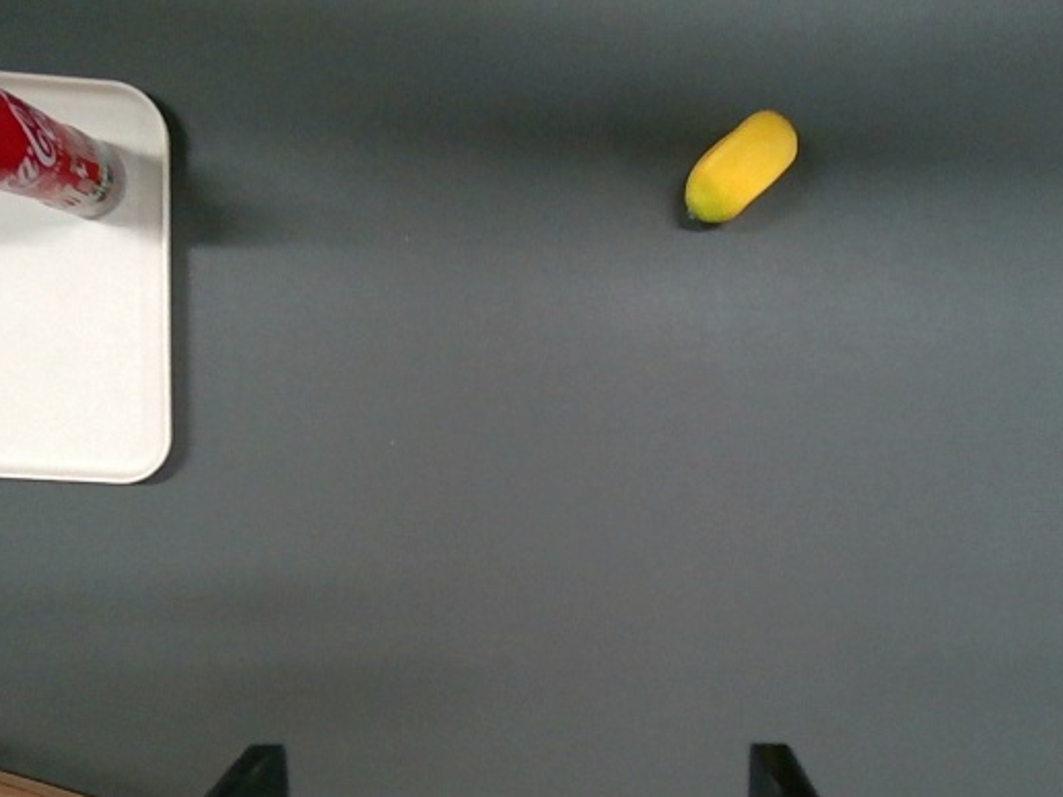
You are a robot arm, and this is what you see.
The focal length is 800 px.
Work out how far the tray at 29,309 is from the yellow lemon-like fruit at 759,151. About 0.499 meters.
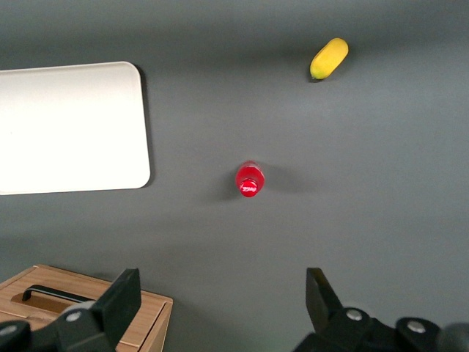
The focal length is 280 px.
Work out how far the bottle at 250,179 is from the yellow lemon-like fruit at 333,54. About 0.293 meters.
